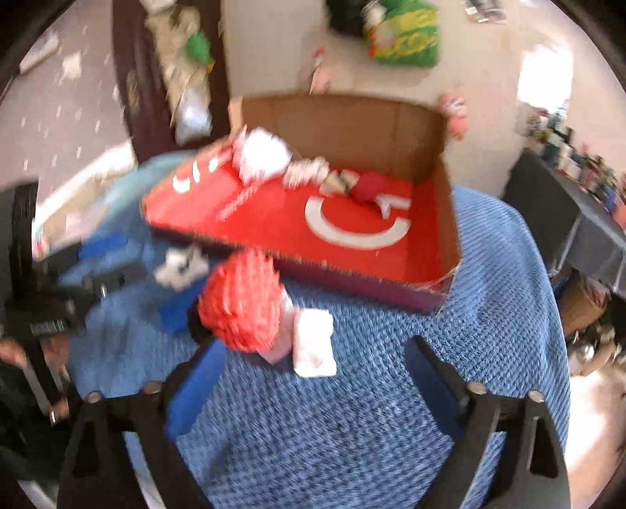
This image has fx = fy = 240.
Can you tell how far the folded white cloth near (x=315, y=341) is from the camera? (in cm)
Around 17.1 cm.
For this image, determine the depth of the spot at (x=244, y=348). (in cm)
Its depth is about 15.7 cm.
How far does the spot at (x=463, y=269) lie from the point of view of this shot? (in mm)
It's 232 mm away.
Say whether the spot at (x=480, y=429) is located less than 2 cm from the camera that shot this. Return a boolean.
False
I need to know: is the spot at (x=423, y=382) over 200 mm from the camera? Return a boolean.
False
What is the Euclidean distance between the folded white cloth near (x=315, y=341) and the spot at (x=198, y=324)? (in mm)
Somewhere around 93 mm.
